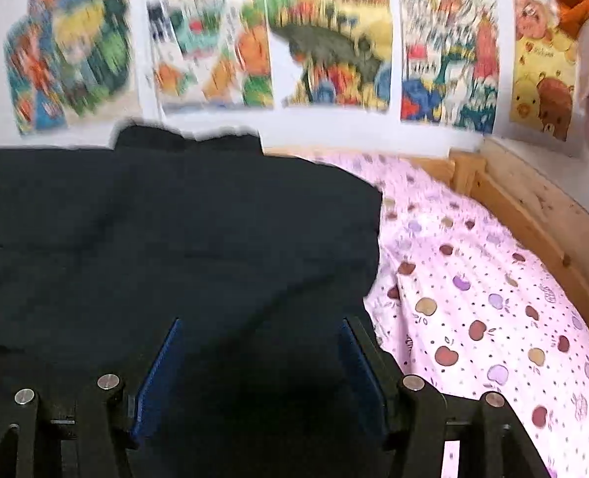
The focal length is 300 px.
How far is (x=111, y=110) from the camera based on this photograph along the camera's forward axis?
60.9cm

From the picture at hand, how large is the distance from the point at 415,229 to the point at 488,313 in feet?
0.456

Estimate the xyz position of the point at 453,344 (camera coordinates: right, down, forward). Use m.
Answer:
(0.129, 0.082, 0.208)

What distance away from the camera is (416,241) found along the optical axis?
31.9 centimetres

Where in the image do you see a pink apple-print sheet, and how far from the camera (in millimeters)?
(492, 305), 229 millimeters

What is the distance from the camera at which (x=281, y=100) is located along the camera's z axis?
606 mm

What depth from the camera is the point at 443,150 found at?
0.638 meters

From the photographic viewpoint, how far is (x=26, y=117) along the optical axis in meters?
0.595

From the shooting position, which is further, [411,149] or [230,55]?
[411,149]

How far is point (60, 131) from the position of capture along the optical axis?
2.064 feet

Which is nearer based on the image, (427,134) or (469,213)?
(469,213)

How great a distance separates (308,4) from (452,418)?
0.672 m

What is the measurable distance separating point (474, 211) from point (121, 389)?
437 millimetres

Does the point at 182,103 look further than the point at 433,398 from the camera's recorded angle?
Yes

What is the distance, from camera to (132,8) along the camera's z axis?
1.546 feet

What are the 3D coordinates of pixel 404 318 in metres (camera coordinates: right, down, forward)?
(0.092, 0.064, 0.235)

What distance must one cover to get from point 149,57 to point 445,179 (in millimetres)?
712

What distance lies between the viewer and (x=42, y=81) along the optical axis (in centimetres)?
54.1
